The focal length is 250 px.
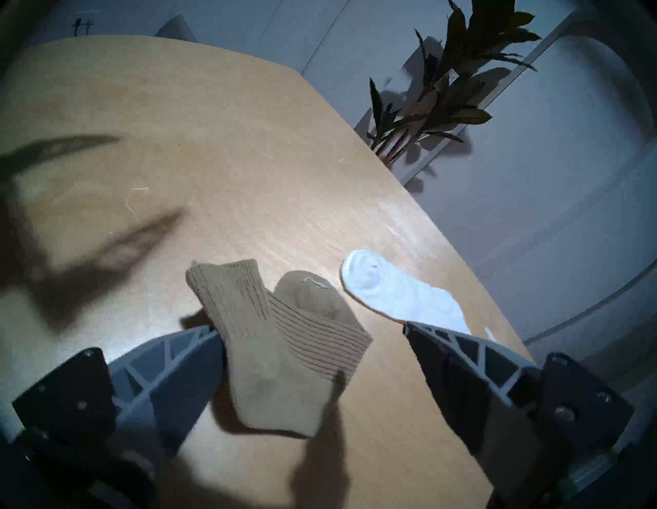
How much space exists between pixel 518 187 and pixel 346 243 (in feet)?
5.394

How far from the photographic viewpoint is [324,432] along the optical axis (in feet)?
0.490

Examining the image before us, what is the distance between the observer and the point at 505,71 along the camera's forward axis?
3.489ft

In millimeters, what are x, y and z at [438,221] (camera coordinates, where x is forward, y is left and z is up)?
(1738, -814, 228)

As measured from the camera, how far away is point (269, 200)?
0.242 meters

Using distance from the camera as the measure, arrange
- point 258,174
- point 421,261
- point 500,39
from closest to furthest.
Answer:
point 258,174, point 421,261, point 500,39

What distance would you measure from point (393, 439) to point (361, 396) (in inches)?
1.64

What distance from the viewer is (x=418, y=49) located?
1.290m

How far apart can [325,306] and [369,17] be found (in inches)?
86.50

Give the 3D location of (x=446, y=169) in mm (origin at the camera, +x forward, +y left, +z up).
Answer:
(1608, -815, 568)

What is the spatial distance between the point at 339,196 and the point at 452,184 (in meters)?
1.595

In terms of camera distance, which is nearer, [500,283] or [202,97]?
[202,97]

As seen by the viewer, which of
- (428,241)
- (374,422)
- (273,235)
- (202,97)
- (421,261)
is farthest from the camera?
(428,241)

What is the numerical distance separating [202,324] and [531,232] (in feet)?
6.077

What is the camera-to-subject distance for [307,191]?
0.287 meters

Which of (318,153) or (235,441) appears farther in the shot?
(318,153)

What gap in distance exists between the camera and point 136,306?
13.1 centimetres

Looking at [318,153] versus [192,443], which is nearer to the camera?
[192,443]

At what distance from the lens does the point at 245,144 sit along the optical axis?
272 millimetres

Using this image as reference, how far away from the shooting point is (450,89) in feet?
3.865

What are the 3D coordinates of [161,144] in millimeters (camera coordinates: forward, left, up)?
(205, 146, 98)

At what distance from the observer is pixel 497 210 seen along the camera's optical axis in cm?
148.9

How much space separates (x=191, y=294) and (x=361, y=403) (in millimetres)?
141
